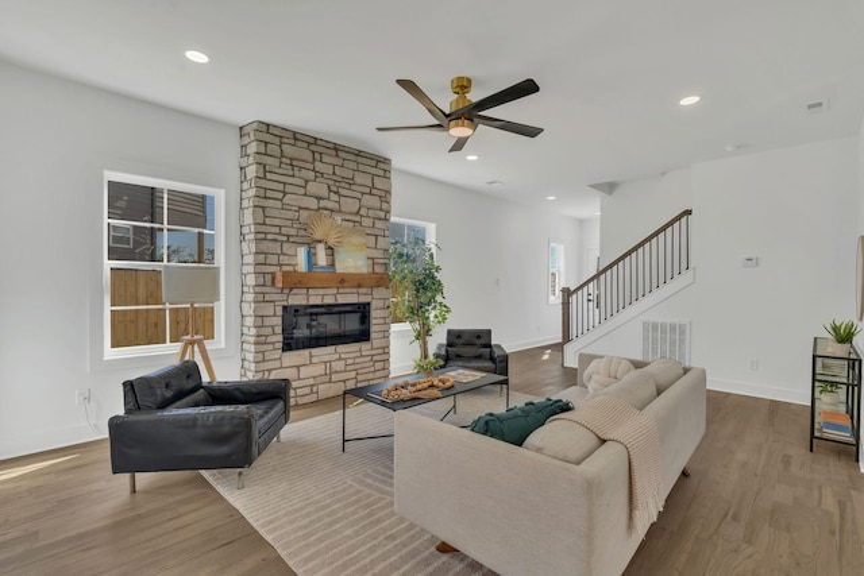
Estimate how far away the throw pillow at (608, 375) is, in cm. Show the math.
Edge pixels: (584, 386), (630, 360)
Actual size ≈ 40.0 cm
Size in the image = √((630 − 584)² + (386 − 360)²) = 53 px
Focal length ≈ 410 px
Depth = focal length × actual size / size in the image = 410 × 40.0 / 53 = 309.4 cm
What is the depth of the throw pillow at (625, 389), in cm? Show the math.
Edge pixels: (597, 397), (646, 366)
Actual size ≈ 31.9 cm
Size in the image = √((646 − 597)² + (397 − 366)²) = 58 px
Depth = focal length × actual size / size in the image = 410 × 31.9 / 58 = 225.5 cm
